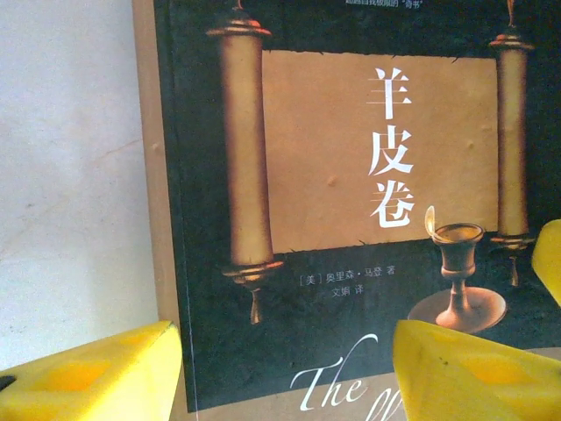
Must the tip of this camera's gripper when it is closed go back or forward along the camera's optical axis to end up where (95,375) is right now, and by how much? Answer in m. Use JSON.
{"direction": "back", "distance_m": 0.022}

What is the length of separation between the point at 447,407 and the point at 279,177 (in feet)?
0.218

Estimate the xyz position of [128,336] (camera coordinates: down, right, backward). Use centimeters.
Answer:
(3.0, -3.6, -8.2)

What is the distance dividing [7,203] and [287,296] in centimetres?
8.3

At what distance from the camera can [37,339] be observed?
10.0cm

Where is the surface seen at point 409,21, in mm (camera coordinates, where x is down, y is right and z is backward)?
(-58, 40, -105)

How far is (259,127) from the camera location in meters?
0.097

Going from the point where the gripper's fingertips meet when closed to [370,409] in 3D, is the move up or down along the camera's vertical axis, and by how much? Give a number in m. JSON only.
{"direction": "down", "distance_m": 0.032}

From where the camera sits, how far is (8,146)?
9.4 centimetres

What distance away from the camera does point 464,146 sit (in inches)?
4.46

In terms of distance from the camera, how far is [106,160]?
0.101m

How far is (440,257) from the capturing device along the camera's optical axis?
0.374ft

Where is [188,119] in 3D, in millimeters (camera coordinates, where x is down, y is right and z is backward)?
(-24, -25, -92)

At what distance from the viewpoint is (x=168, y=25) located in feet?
0.297

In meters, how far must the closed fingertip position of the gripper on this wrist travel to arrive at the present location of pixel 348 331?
0.024

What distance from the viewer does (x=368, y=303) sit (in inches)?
4.27

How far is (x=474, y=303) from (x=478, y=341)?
0.159 feet

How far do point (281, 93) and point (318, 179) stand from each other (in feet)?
0.088

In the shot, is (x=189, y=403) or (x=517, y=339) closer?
(x=189, y=403)

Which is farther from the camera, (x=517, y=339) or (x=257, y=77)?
(x=517, y=339)

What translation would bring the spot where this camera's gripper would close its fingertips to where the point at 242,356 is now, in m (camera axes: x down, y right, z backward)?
(0.008, -0.013, -0.007)

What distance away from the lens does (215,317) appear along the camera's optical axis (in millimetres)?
97

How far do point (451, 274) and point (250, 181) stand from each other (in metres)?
0.075

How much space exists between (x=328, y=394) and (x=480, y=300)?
0.202ft
